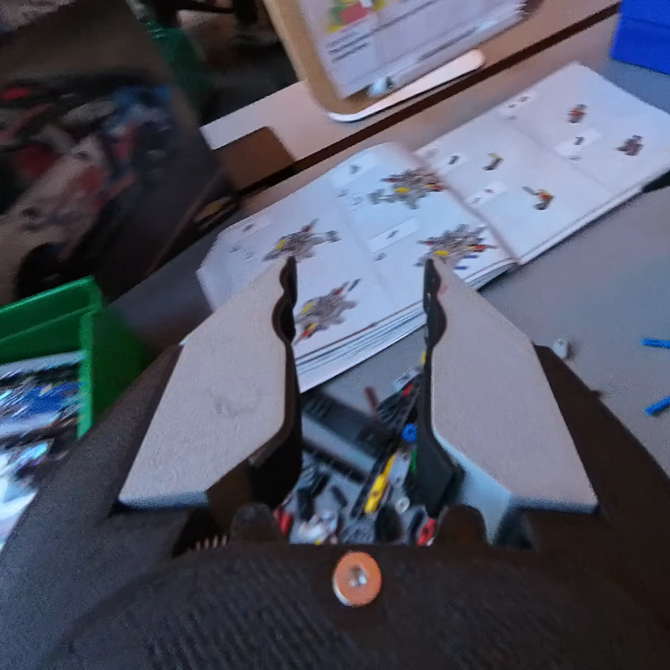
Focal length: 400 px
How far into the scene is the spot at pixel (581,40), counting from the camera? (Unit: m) about 0.481 m
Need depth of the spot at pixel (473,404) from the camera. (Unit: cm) about 7.8 cm
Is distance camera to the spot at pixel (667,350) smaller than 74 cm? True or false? true
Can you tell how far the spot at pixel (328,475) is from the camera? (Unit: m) about 0.318 m
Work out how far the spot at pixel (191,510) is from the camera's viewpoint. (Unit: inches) about 2.6 in
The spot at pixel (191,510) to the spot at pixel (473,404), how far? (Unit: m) about 0.052 m
